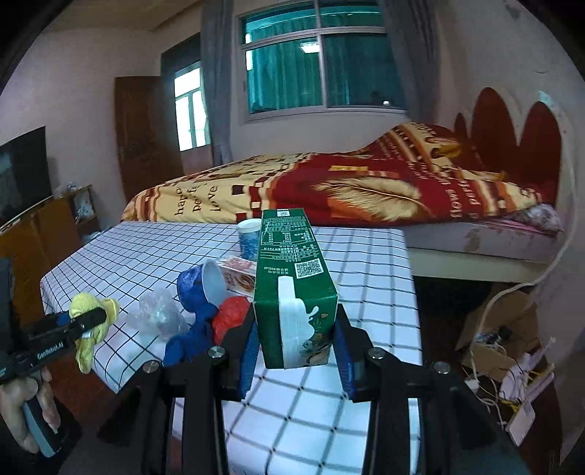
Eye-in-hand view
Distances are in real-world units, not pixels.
Query: Report the point-to-point distance between pixel (370, 106) and pixel (172, 122). No need to be exact. Spell it out.
Result: two hundred thirty-five centimetres
Query: Compute the depth of pixel (370, 106) in camera coordinates. No need to be exact. Spell it out.
Result: one hundred sixty-two centimetres
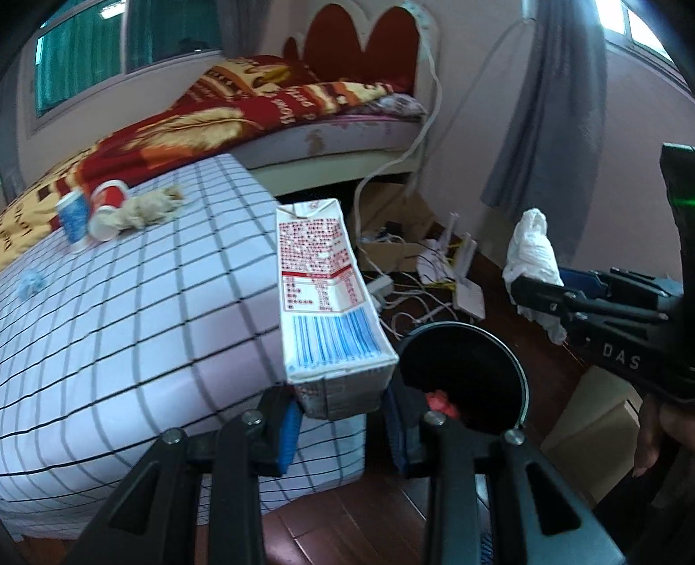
Query: Report the point-to-point distance between pixel (329, 135) and pixel (240, 354). No need to be exact. Spell it out.
Result: seventy centimetres
Query: Compute the depth of pixel (329, 135) in camera coordinates. No need to be exact. Spell it out.
Result: sixty-nine centimetres
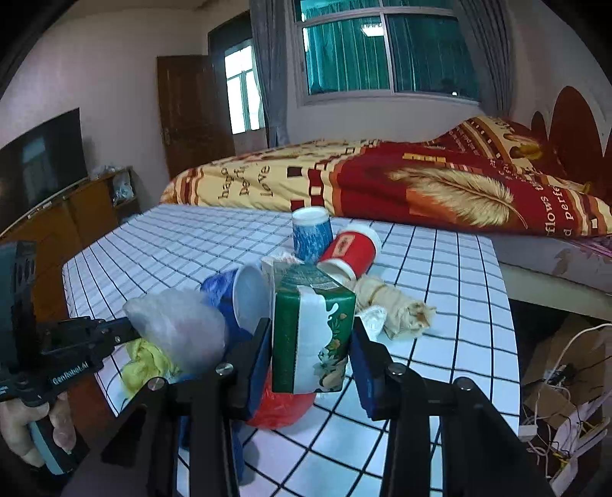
Query: Report the point-to-point distance between pixel (246, 375) and pixel (441, 136). No need to be exact. Spell it out.
Result: one hundred seventy-nine centimetres
Query: Compute the depth of pixel (445, 418) in camera coordinates. No need to be exact. Spell it out.
Result: five centimetres
